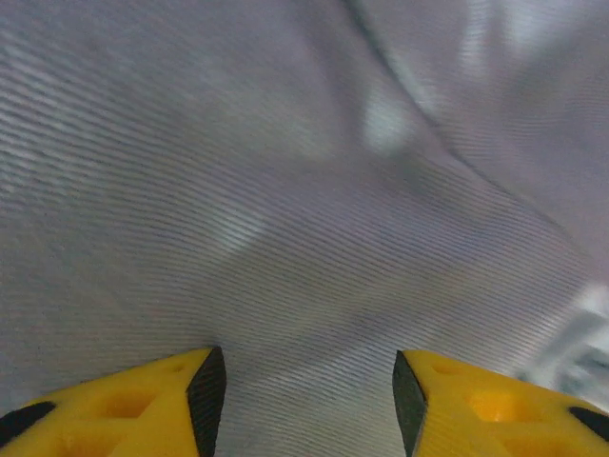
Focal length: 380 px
Work out how far the point at 326,411 is from the point at 266,404. Measure in cm.
As the crow flies, the point at 326,411 to the point at 266,404 is 2.1 centimetres.
The point at 228,44 is how far from the camera, in cm?
The depth of the point at 228,44 is 7.9 centimetres.
Does the camera see the point at 140,52 at a greater distance than the point at 326,411?
no
Figure out whether the point at 528,18 or the point at 224,134 is nearer the camera.
The point at 224,134 and the point at 528,18 differ in depth, and the closer of them is the point at 224,134.
